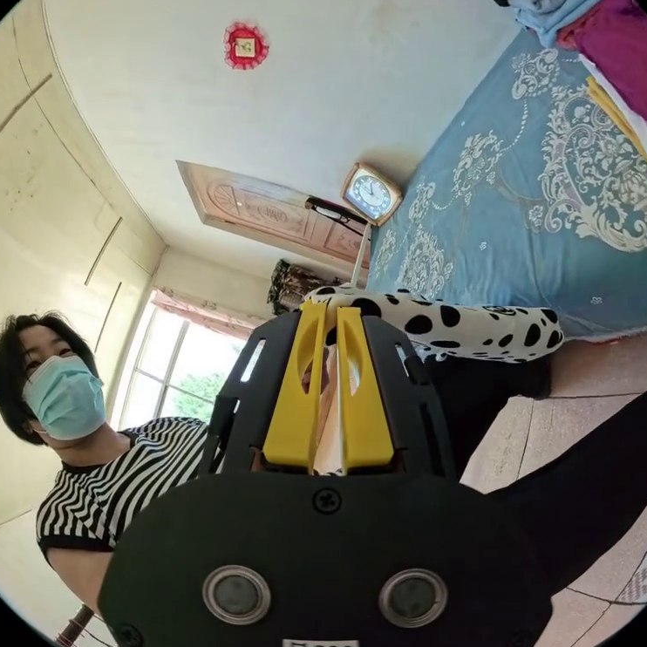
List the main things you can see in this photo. Gripper, masked person, bed, clock, window, door, folded fabrics
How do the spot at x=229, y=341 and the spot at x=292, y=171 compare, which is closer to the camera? The spot at x=292, y=171 is nearer.
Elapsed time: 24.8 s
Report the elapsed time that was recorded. The elapsed time was 24.8 s.
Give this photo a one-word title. Bedroom
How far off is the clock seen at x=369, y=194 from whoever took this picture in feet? About 5.2ft from the camera.
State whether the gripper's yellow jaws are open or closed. The yellow jaws look nearly closed, with only a narrow gap between them.
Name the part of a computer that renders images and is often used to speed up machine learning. The graphics card (GPU)
